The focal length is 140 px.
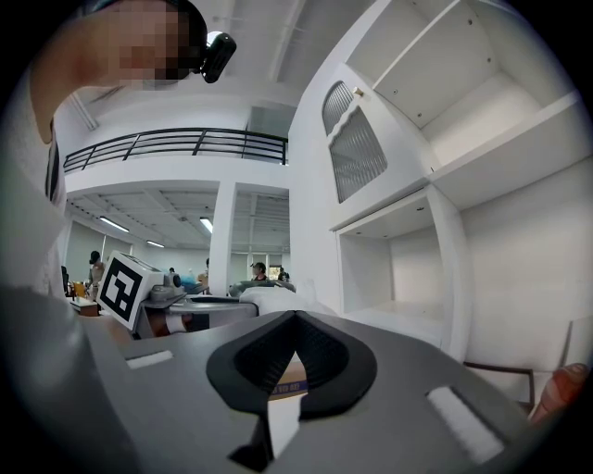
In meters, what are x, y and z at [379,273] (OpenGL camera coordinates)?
(0.281, -0.118, -0.434)

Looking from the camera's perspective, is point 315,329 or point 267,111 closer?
point 315,329

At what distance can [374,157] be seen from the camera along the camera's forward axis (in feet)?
0.87

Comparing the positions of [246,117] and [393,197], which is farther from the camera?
[246,117]

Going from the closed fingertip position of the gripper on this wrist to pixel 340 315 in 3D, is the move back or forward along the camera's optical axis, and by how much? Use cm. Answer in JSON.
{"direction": "forward", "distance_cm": 25.8}

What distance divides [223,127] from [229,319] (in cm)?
353.7

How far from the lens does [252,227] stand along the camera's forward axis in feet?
11.46

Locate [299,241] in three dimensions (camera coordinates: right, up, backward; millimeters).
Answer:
(27, -22, -1456)

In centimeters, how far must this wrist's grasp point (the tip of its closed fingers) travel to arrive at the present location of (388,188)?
27.0

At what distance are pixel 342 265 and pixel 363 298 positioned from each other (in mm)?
131

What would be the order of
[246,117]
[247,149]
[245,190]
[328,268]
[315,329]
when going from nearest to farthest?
[315,329]
[328,268]
[245,190]
[247,149]
[246,117]

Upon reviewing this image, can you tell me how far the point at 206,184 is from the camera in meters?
1.72

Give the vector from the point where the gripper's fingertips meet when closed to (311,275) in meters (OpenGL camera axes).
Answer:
(0.129, -0.251, -1.039)

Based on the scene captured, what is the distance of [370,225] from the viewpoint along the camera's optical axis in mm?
330

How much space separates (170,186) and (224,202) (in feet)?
3.47

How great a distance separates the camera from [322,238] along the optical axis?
38.71 inches

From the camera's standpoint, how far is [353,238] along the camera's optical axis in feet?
1.39

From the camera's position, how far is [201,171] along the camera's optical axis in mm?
1626

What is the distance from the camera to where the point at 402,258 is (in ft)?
1.40

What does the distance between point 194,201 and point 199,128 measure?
4.685 feet

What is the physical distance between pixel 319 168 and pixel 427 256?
0.98m

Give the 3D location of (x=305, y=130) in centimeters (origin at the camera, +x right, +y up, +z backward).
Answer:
(9.6, 127.9, -141.6)

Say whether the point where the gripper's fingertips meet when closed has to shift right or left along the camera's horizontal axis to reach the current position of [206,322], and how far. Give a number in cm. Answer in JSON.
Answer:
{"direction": "left", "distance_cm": 9.7}

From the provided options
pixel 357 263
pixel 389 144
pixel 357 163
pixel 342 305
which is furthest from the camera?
pixel 357 263

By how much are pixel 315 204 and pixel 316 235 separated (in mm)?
261

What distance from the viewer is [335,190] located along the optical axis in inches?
16.13

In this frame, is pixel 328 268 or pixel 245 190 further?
pixel 245 190
